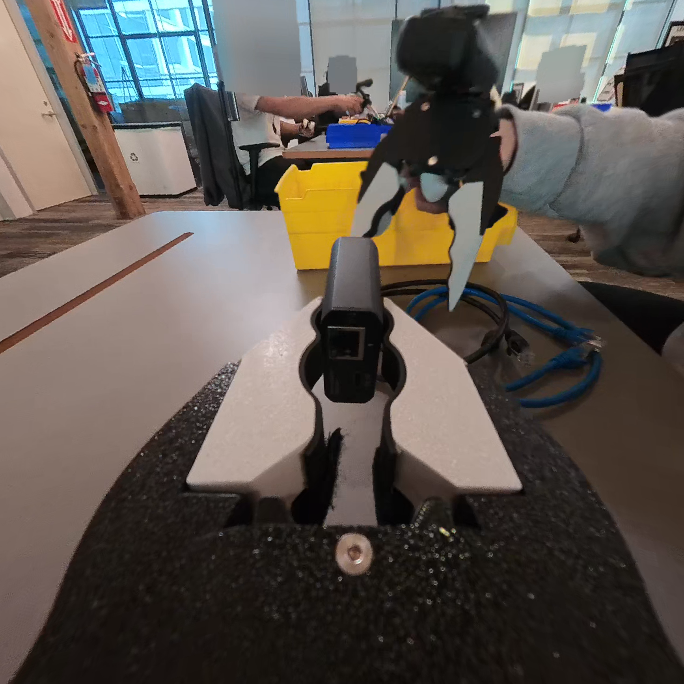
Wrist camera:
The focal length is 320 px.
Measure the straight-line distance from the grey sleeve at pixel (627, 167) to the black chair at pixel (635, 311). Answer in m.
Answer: 0.198 meters.
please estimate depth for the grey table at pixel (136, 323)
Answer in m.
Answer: 0.338 meters.
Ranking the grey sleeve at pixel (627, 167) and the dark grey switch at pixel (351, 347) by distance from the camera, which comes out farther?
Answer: The grey sleeve.
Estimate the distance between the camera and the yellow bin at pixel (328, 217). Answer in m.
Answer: 0.377 meters.
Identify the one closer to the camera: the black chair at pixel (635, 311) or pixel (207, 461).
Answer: Pixel (207, 461).
